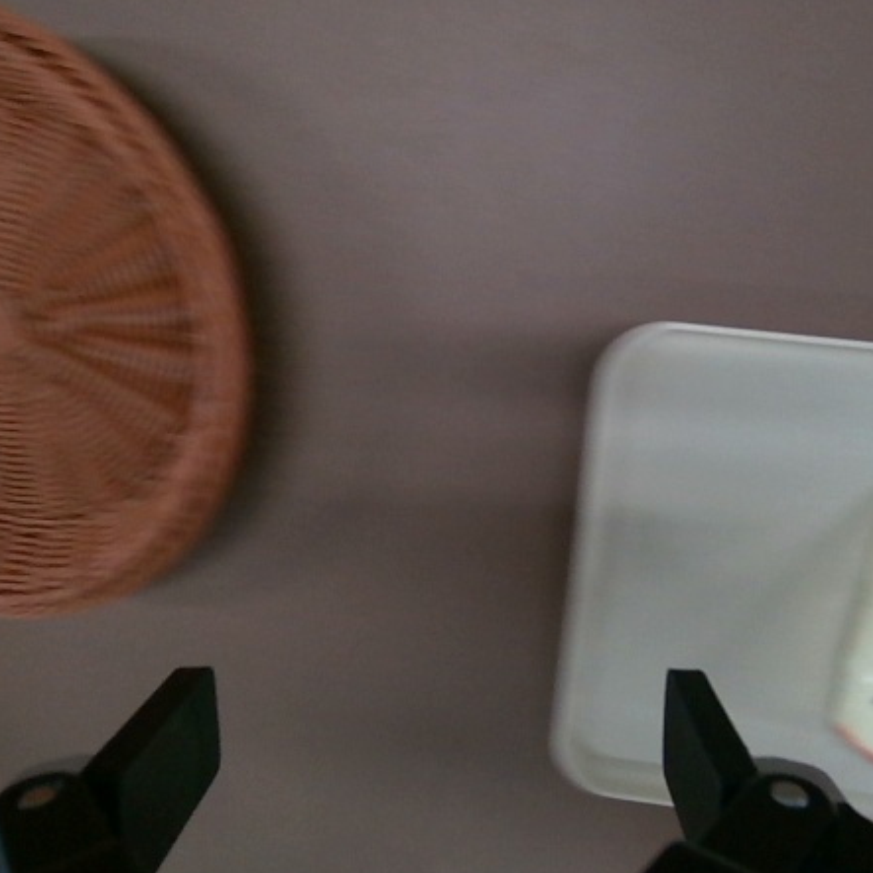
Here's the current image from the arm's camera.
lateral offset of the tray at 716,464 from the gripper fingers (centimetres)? That's 11.9 cm right.
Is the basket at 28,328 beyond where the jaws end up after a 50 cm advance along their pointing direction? no
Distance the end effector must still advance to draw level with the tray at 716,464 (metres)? 0.219 m in the pointing direction.
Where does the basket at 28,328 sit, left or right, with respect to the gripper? left
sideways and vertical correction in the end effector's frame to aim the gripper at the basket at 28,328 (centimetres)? The gripper should go 23.0 cm left and 6.8 cm up.
